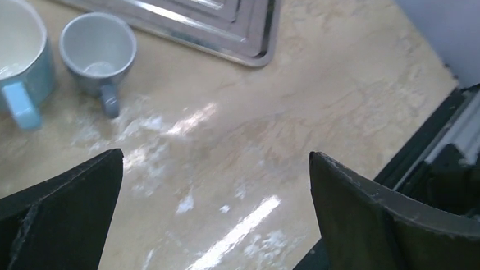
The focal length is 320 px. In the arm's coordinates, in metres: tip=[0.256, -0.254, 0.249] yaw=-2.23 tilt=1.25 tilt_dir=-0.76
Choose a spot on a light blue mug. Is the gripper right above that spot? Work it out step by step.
Light blue mug: pixel (9, 65)
Where the gripper would land: (158, 205)
Gap right in the image ≈ -0.173 m
Gap up in the image ≈ 0.137 m
Image right, in the arm's axes = (cos(yaw), sin(yaw)) = (cos(-2.23), sin(-2.23)) = (-0.612, -0.790)
Image up, in the arm's axes = (-sin(yaw), cos(yaw)) = (0.790, -0.612)
Move = gap right × image right + gap up × image up = -0.173 × (-0.612, -0.790) + 0.137 × (0.790, -0.612) = (0.214, 0.053) m
Goal = tip + move = (0.256, -0.254) + (0.214, 0.053) = (0.470, -0.201) m
Distance to move = √(0.214² + 0.053²) = 0.220 m
Lined up (within 0.02 m)? 0.220 ≥ 0.02, so no
